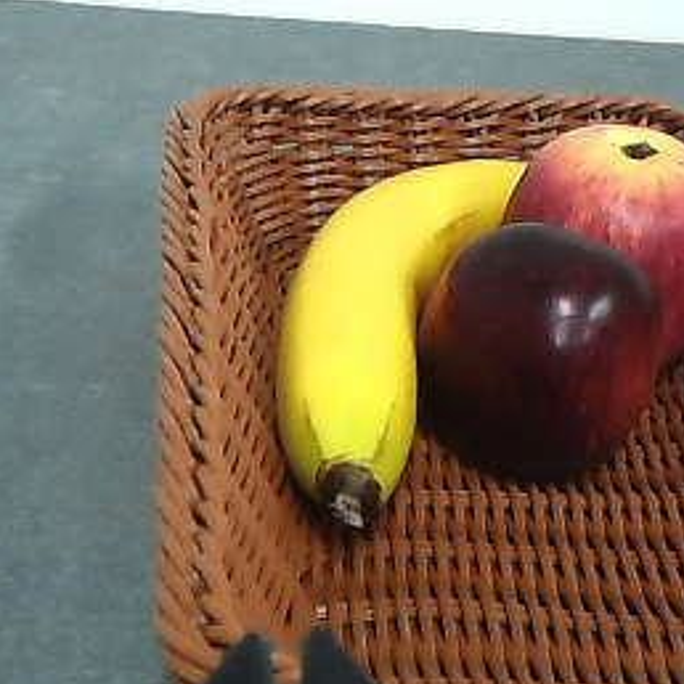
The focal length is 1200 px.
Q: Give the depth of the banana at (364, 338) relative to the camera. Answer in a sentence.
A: The banana at (364, 338) appears at a camera distance of 30.8 cm.
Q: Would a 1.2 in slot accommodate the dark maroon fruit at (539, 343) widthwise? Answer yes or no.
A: No
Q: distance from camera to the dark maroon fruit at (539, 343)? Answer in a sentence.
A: The distance between the lens and the dark maroon fruit at (539, 343) is 30.0 cm.
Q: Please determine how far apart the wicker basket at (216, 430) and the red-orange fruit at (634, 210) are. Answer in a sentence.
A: The vector from the wicker basket at (216, 430) to the red-orange fruit at (634, 210) has a length of 15.6 cm.
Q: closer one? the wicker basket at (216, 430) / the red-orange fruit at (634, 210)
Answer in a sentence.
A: In the comparison between the wicker basket at (216, 430) and the red-orange fruit at (634, 210), the closer to the camera is the wicker basket.
